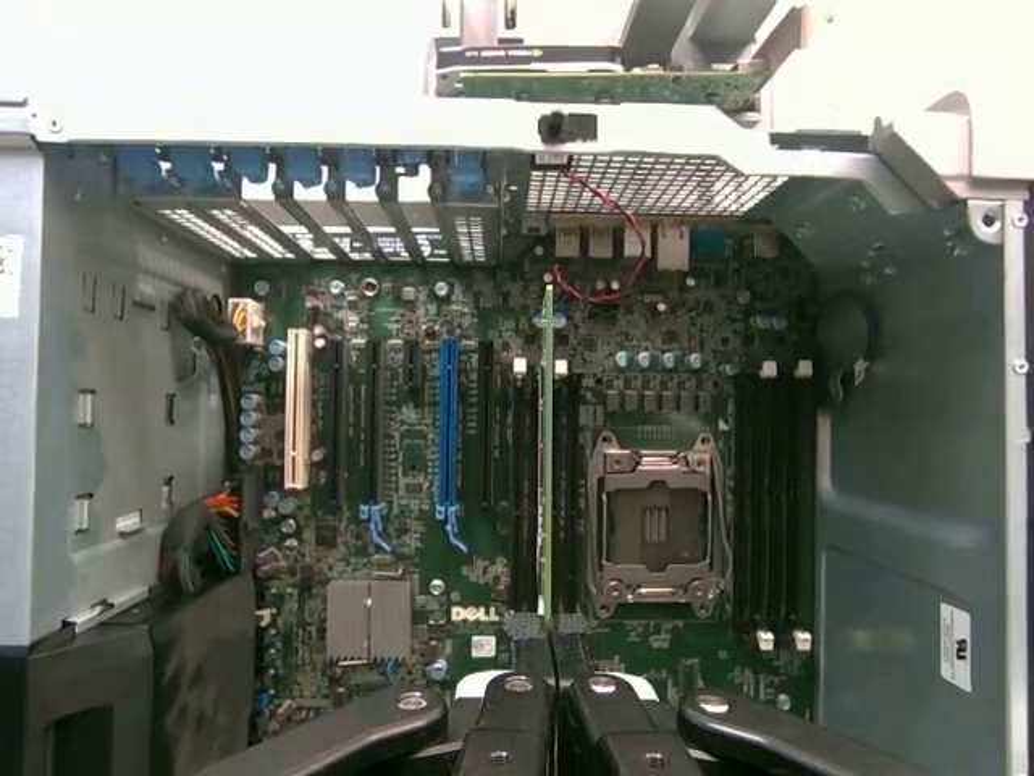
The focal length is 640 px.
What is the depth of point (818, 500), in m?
0.356
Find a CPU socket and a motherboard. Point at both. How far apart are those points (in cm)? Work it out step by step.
CPU socket: pixel (655, 540), depth ≈ 35.3 cm
Motherboard: pixel (487, 445), depth ≈ 34.7 cm
Gap in the image plane ≈ 10.7 cm
Depth gap = 35.3 − 34.7 = 0.6 cm
Straight-line distance = √(gap in the image plane² + depth gap²) = √(10.7² + 0.6²) = 10.7 cm
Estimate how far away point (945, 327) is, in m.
0.252
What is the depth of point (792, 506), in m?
0.357
